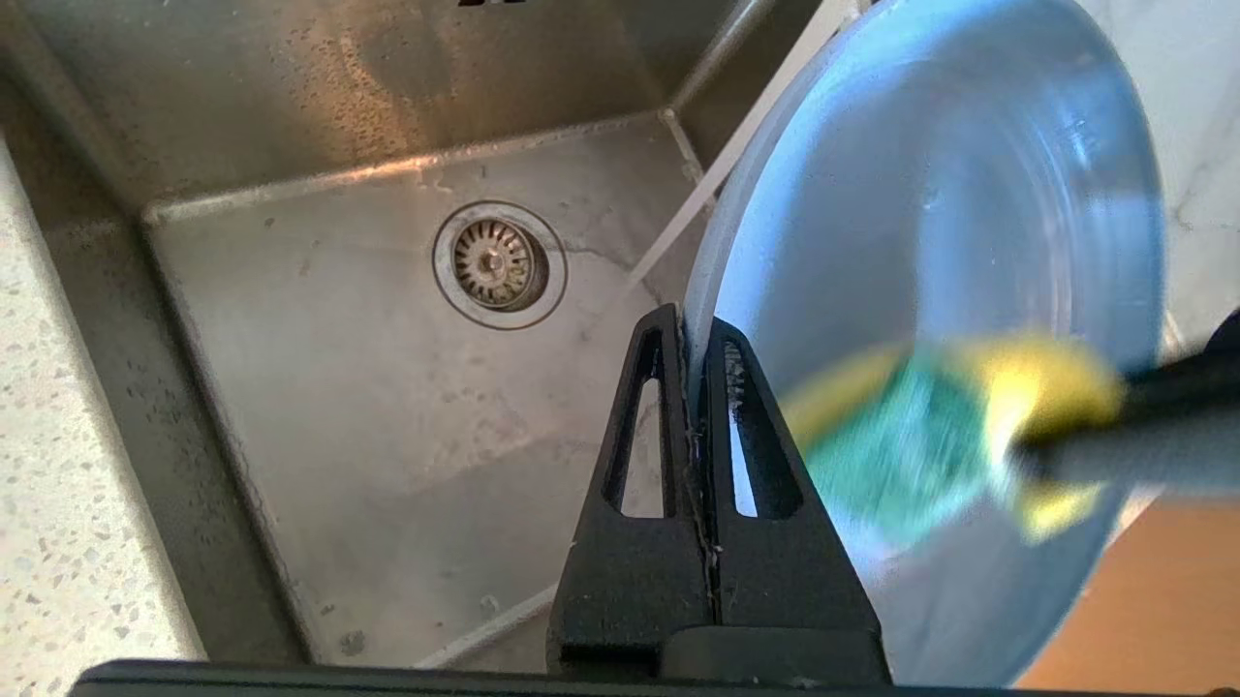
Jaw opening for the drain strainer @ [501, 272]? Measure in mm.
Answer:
115
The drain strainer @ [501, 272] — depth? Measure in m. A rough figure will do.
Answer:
0.54
